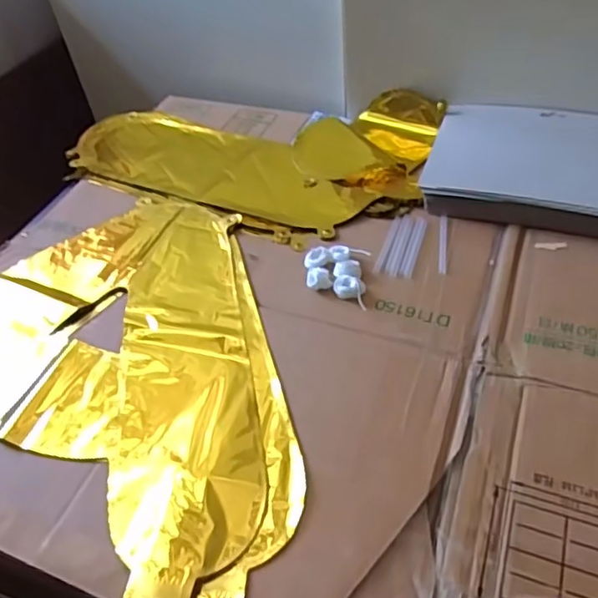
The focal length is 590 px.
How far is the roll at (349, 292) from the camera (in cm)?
50.3
